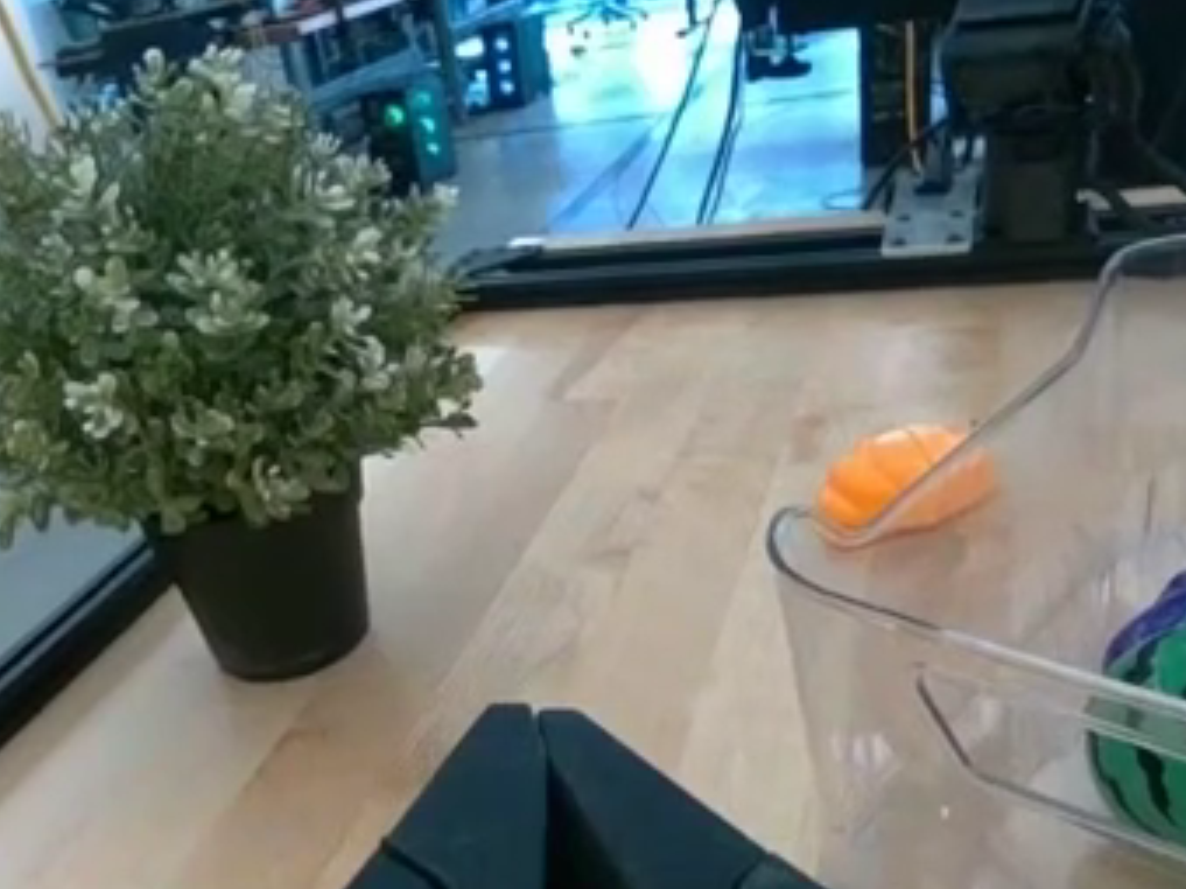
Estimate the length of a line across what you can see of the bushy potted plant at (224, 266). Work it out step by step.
Real size ~ 14.0 cm
Endpoints: (85, 518), (306, 120)
Size in the image = sqrt((306 - 85)**2 + (518 - 120)**2) = 455 px
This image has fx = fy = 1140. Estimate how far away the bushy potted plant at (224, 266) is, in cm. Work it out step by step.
Depth = focal length * real size / size in the image = 1140 * 14.0 / 455 = 35.1 cm
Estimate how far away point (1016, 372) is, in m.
0.56
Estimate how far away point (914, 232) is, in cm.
70.6
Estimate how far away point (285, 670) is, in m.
0.45
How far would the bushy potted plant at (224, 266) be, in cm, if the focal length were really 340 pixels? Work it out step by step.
Depth = focal length * real size / size in the image = 340 * 14.0 / 455 = 10.5 cm
